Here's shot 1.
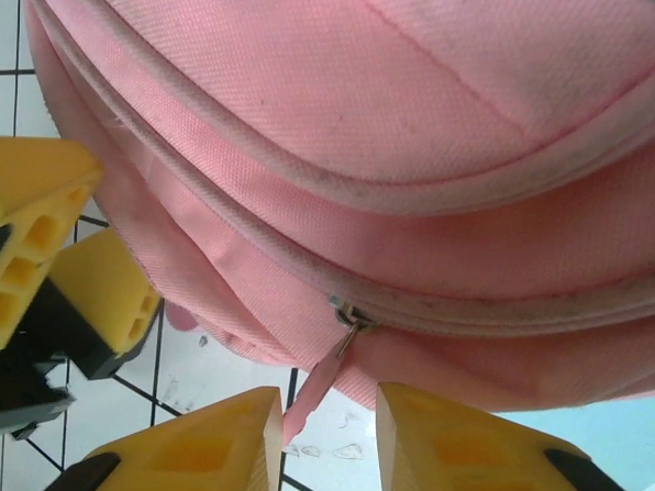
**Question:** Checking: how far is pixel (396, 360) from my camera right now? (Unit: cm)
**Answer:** 11.0 cm

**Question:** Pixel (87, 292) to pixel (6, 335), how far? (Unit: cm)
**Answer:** 6.9 cm

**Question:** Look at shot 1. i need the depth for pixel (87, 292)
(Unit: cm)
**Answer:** 18.3 cm

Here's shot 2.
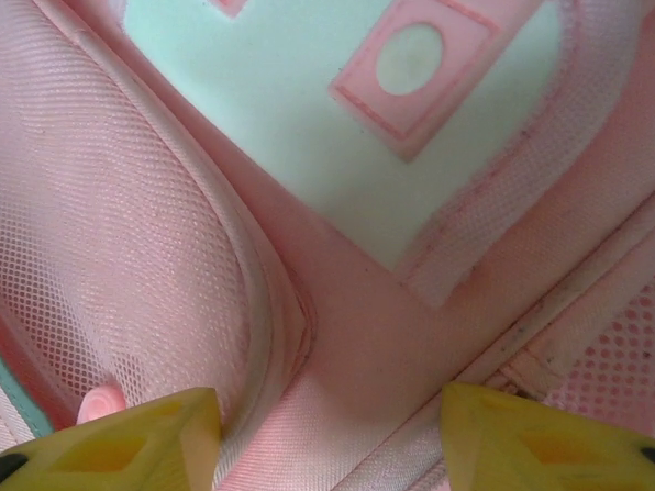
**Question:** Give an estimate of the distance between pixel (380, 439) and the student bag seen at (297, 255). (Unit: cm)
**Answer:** 4.7 cm

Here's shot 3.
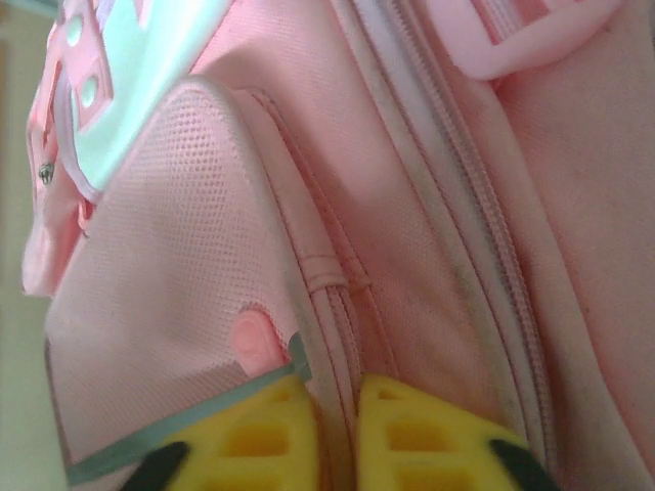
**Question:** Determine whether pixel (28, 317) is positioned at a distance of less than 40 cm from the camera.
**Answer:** no

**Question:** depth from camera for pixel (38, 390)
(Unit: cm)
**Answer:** 54.8 cm

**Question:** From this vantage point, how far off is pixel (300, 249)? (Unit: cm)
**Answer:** 9.6 cm

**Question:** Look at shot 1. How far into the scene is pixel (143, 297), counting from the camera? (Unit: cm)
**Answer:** 18.8 cm

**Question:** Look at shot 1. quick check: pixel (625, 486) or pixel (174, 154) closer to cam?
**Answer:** pixel (174, 154)

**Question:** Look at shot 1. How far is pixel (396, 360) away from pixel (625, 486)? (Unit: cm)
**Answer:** 9.8 cm

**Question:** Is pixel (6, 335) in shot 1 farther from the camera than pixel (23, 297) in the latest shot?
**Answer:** no

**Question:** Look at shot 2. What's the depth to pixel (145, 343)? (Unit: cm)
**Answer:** 11.2 cm

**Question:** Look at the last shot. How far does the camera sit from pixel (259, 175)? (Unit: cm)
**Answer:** 10.1 cm

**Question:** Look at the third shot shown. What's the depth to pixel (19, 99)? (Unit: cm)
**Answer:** 53.5 cm

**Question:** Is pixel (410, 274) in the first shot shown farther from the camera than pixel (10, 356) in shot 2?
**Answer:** no

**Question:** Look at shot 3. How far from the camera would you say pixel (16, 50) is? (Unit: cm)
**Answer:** 53.3 cm

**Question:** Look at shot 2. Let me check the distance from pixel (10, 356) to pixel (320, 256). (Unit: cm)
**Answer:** 10.2 cm

